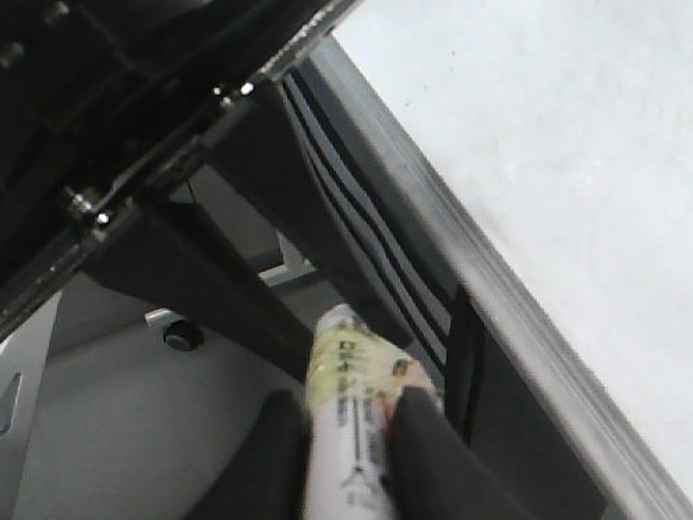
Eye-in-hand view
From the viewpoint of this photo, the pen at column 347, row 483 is 92 millimeters away.
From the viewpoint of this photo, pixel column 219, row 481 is 84 millimeters away.
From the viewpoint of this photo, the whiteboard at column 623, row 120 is 249 millimeters away.
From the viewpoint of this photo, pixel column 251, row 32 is 152 millimeters away.
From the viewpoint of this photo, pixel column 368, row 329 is 158 millimeters away.
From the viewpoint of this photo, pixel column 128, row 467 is 1237 millimeters away.
